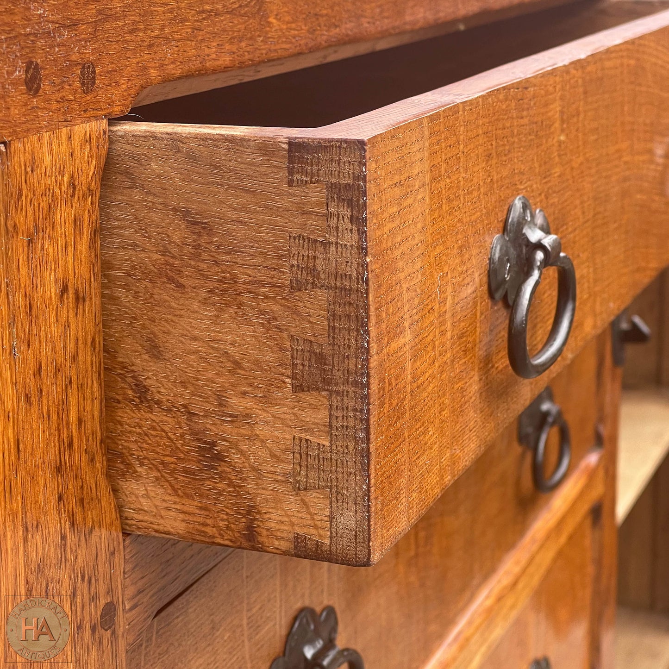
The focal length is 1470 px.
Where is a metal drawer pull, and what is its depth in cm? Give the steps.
Pixel: (525, 279)
Edge pixels: (521, 195), (540, 373)
Apparent size = sqrt((540 - 521)^2 + (373 - 195)^2) = 179 px
True size: about 7.3 cm
Depth = focal length * true size / apparent size = 1470 * 7.3 / 179 = 59.9 cm
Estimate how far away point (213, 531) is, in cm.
54.4
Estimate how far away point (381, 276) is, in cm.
50.2
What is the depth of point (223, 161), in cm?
50.7
